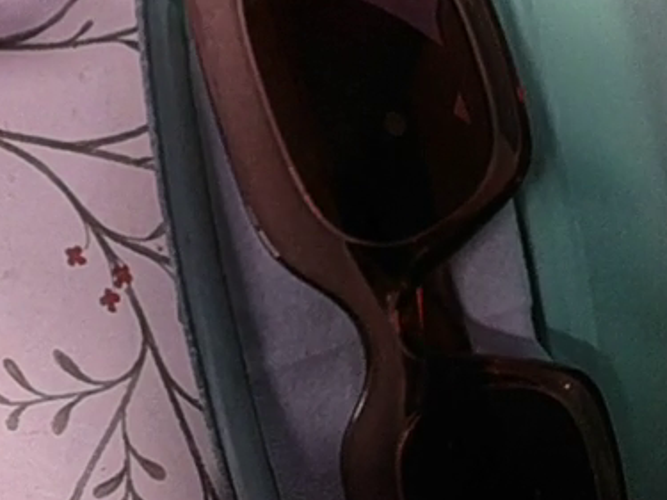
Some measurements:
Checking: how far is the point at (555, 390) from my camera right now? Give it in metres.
It's about 0.09 metres away.

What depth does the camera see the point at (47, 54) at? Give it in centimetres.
Somewhere near 11 centimetres.

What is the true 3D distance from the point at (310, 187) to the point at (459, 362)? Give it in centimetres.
Roughly 4 centimetres.

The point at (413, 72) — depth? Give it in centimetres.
I'd estimate 9 centimetres.

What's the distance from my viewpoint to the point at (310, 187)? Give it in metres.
Its depth is about 0.09 metres.

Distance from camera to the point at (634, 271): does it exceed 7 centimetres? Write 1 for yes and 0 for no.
1

